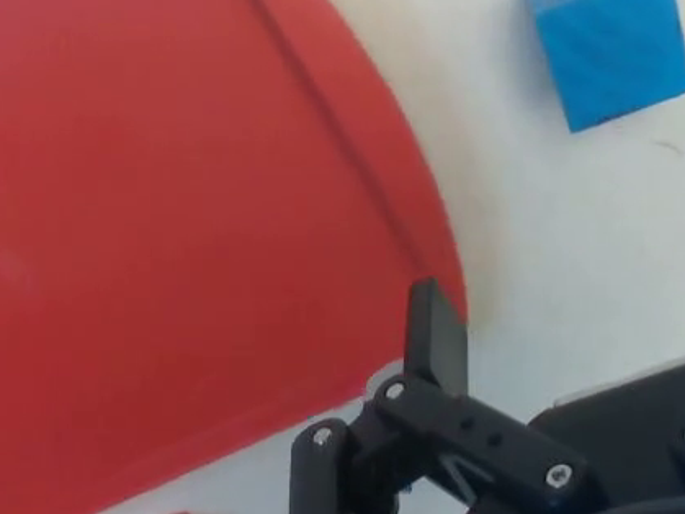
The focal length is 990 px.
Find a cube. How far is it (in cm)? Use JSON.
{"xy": [610, 35], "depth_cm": 36.1}
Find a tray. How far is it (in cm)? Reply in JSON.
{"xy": [138, 236], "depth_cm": 45.5}
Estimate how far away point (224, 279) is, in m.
0.471
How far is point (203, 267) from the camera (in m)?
0.467
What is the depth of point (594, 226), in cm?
46.6
